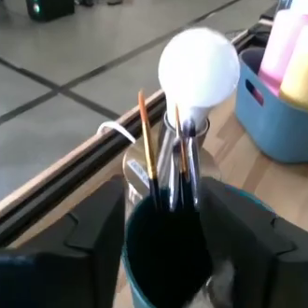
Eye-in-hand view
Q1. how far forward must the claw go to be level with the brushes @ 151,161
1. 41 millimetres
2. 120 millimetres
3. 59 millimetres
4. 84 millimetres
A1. 1

